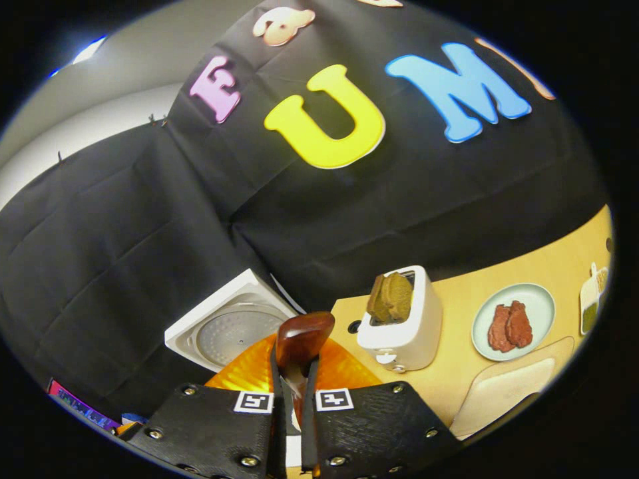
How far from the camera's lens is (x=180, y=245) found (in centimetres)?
89.7

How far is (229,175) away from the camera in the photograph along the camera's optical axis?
0.75m

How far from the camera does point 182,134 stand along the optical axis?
2.284 ft

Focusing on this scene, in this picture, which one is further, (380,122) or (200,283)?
(200,283)

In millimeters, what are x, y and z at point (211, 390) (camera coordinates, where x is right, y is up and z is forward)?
(-39, -66, 54)

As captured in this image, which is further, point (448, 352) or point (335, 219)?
point (335, 219)

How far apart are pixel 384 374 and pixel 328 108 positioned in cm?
78.1

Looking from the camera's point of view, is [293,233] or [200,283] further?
[200,283]

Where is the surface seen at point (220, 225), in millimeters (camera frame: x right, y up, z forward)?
(-414, 67, 834)

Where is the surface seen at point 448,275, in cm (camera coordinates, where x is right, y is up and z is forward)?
(41.8, -12.7, 59.0)

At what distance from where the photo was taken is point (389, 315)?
36.7 centimetres

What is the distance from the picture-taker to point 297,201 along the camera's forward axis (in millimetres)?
708

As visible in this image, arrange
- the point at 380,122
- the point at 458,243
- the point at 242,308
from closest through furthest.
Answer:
the point at 242,308 → the point at 380,122 → the point at 458,243

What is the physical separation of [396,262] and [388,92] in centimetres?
56.5

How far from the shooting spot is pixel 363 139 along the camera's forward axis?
0.50 metres

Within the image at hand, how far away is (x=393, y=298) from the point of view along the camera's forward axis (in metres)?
0.36

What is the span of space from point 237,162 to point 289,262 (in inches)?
19.32

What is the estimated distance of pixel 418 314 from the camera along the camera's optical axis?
12.65 inches

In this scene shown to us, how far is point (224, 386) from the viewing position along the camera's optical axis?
0.210ft

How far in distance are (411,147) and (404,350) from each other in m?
0.51

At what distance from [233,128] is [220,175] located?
0.762ft

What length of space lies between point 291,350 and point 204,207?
0.88 m

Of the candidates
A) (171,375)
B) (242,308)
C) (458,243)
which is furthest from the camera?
(171,375)
